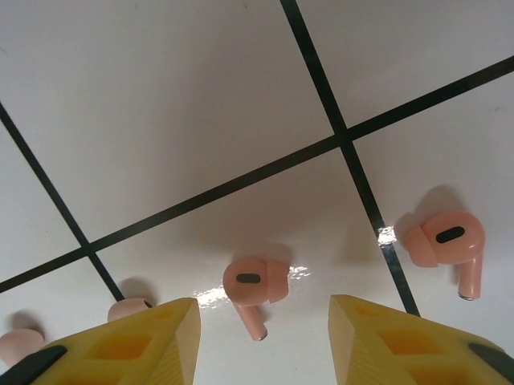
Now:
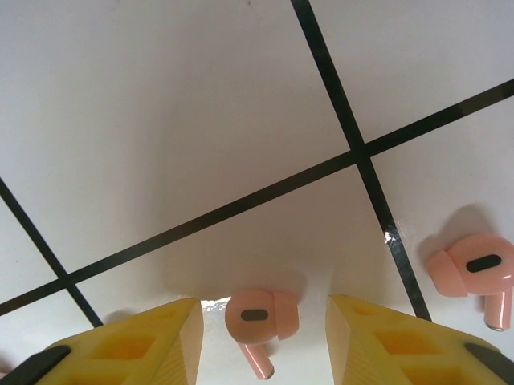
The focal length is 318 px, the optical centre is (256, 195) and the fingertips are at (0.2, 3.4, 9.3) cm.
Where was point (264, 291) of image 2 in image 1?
[258, 260]
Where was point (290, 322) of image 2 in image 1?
[280, 288]
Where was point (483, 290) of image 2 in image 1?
[450, 260]
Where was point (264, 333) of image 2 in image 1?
[257, 296]
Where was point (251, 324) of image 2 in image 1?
[245, 286]
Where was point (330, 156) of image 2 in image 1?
[317, 139]
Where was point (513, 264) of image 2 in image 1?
[475, 235]
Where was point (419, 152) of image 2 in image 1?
[396, 138]
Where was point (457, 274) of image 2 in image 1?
[429, 247]
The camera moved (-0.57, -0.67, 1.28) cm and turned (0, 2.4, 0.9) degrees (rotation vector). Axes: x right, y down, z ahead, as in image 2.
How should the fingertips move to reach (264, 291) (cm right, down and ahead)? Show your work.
Match in image 1: (258, 260)
Lens distortion: small
Without the rotation = (258, 260) rotated by (0, -2.4, -0.9) degrees = (246, 260)
Shift in y = 260 − 291 = -31 px
Pixels from centre = 260 − 195 = 65 px
Depth = (focal length × move down − pixels from centre × move ahead) ÷ shift = (318 × (-0.67) − 65 × 1.28) ÷ (-31) = (-213.06 − 83.2) ÷ (-31) = -296.26 ÷ (-31) = 9.6 cm
Right of the camera = (x − centre x) × depth ÷ focal length = (264 − 256) × 9.6 ÷ 318 = 0.2 cm
Down from the camera = (y − centre y) × depth ÷ focal length = (291 − 195) × 9.6 ÷ 318 = 2.9 cm
Offset = (right, down, depth) − fingertips = (0.2, 2.9, 9.6) − (0.2, 3.4, 9.3) = (0.0, -0.5, 0.3) cm
Would the fingertips close on that exact spot? yes
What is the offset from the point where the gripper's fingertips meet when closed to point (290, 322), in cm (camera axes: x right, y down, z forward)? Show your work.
Match in image 1: (280, 288)
Lens distortion: small
Without the rotation = (280, 288) rotated by (0, -2.4, -0.9) degrees = (268, 287)
Shift in y = 287 − 322 = -35 px
Pixels from centre = 287 − 195 = 92 px
Depth = (focal length × move down − pixels from centre × move ahead) ÷ shift = (318 × (-0.67) − 92 × 1.28) ÷ (-35) = (-213.06 − 117.76) ÷ (-35) = -330.82 ÷ (-35) = 9.5 cm
Right of the camera = (x − centre x) × depth ÷ focal length = (290 − 256) × 9.5 ÷ 318 = 1.0 cm
Down from the camera = (y − centre y) × depth ÷ focal length = (322 − 195) × 9.5 ÷ 318 = 3.8 cm
Offset = (right, down, depth) − fingertips = (1.0, 3.8, 9.5) − (0.2, 3.4, 9.3) = (0.8, 0.4, 0.2) cm
Would the fingertips close on that exact spot? yes
